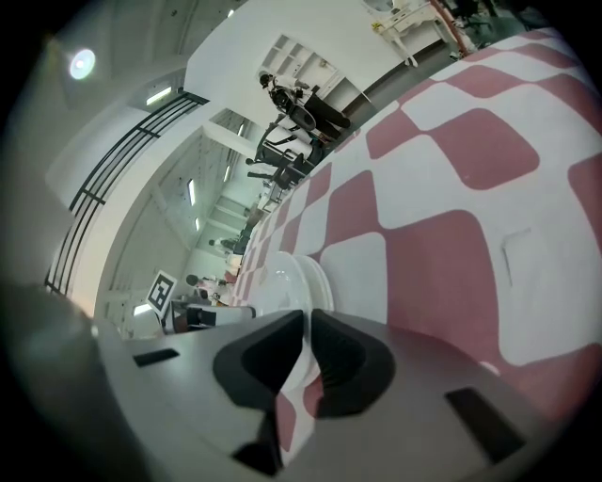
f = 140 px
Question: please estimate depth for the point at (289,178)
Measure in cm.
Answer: about 192 cm

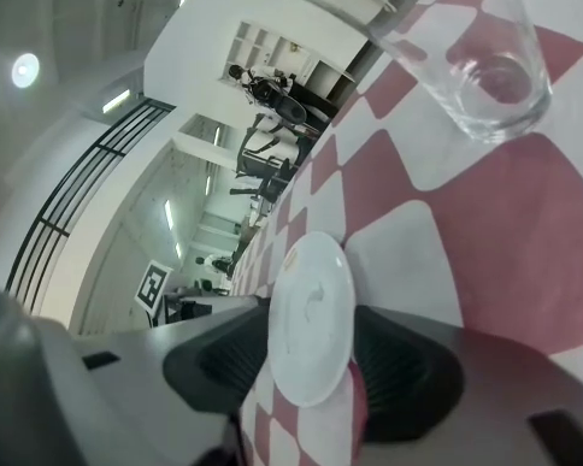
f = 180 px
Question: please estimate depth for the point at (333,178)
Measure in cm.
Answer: about 19 cm

